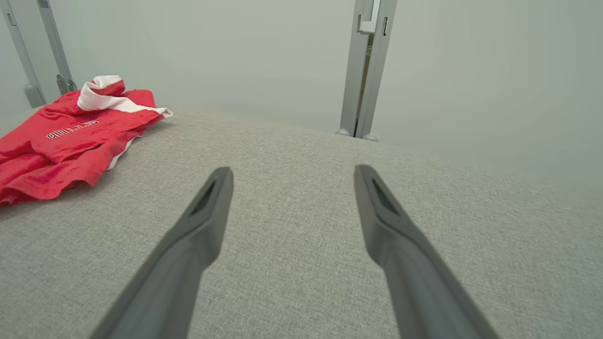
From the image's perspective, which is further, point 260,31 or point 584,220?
point 260,31

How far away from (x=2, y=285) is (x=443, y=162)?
45.8 cm

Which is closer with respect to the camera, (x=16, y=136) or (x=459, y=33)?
(x=16, y=136)

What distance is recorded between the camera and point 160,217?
269mm

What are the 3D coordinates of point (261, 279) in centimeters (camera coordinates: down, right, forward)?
(8.1, -2.9, 22.5)

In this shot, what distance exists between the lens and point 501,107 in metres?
0.62

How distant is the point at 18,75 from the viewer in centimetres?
86.9

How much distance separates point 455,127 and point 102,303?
690 mm

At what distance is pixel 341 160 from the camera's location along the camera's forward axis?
375 millimetres

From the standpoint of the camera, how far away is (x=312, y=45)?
67.7 centimetres

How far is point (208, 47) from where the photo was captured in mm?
763

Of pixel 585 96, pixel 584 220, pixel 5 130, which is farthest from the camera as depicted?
pixel 585 96

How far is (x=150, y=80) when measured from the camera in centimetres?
88.3

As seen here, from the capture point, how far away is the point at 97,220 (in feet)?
0.86

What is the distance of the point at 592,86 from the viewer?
554mm

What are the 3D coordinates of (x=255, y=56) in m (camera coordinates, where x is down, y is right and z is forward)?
(-0.281, -0.116, 0.734)

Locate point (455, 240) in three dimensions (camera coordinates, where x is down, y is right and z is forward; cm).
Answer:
(6.1, 13.2, 27.2)

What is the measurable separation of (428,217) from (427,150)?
0.46 metres

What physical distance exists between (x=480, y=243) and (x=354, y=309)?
13.6cm

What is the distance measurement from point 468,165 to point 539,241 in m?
0.14

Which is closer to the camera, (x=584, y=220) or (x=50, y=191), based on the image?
(x=50, y=191)

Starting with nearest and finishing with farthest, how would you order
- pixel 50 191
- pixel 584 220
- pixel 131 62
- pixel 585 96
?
pixel 50 191
pixel 584 220
pixel 585 96
pixel 131 62

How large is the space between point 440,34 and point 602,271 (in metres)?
0.48
